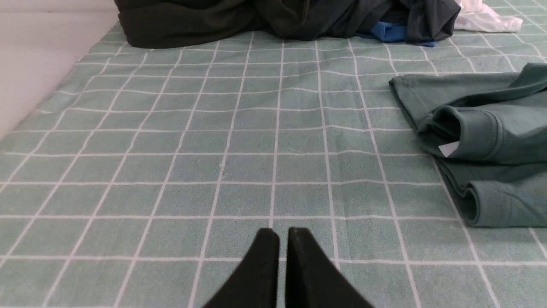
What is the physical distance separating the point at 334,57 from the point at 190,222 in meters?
0.33

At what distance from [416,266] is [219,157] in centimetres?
19.3

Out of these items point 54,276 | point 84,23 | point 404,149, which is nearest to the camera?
point 54,276

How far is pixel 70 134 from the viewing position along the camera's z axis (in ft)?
1.30

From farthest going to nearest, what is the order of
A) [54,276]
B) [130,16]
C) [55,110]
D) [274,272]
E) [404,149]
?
[130,16] > [55,110] > [404,149] > [54,276] > [274,272]

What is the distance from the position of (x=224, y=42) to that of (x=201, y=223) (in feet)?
1.16

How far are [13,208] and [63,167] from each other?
0.182ft

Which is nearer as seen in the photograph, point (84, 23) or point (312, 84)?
point (312, 84)

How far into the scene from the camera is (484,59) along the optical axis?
1.654 ft

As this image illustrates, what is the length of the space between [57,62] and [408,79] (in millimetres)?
466

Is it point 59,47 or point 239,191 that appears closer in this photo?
point 239,191

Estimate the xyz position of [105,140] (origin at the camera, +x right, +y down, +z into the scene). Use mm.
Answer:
(-170, -18, 387)

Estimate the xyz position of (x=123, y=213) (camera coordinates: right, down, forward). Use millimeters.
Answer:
(-121, 44, 309)

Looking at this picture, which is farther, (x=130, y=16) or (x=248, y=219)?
(x=130, y=16)

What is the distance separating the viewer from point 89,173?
349 mm

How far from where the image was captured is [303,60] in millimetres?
518

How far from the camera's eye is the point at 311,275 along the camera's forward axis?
86 millimetres

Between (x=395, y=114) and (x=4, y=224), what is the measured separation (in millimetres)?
370

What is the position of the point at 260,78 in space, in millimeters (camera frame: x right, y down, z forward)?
(-18, -100, 481)

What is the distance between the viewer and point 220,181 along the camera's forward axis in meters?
0.34

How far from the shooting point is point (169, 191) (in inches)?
12.90

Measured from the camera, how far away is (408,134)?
1.247 ft

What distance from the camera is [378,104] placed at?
42.6cm
